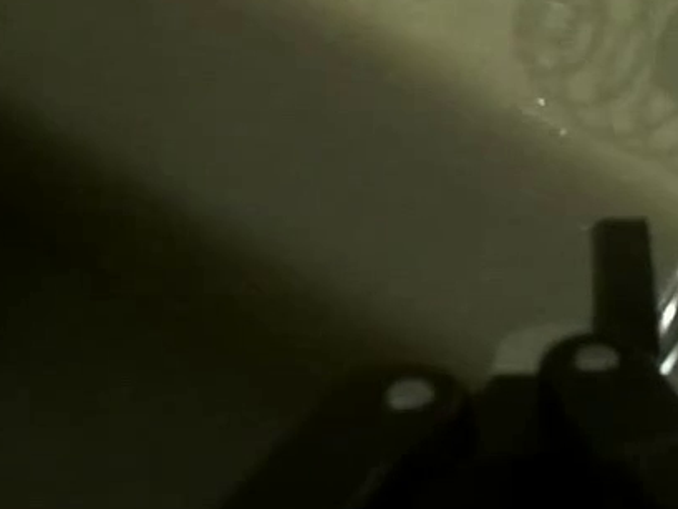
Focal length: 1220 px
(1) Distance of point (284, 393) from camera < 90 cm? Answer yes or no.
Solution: yes
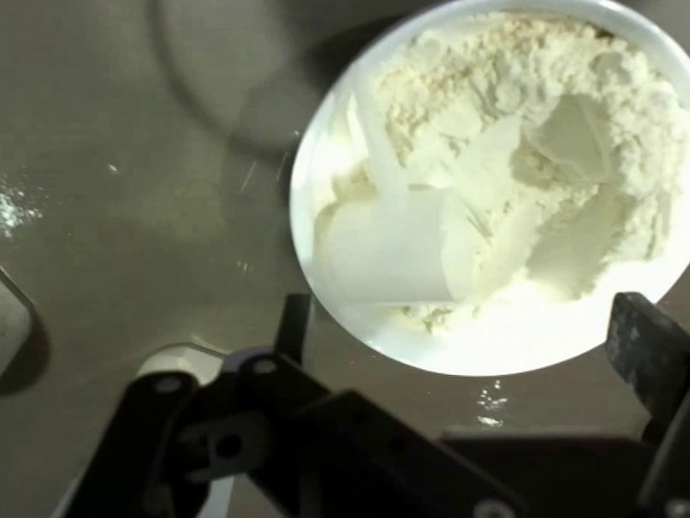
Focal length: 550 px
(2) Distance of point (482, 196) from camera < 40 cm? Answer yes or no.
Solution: yes
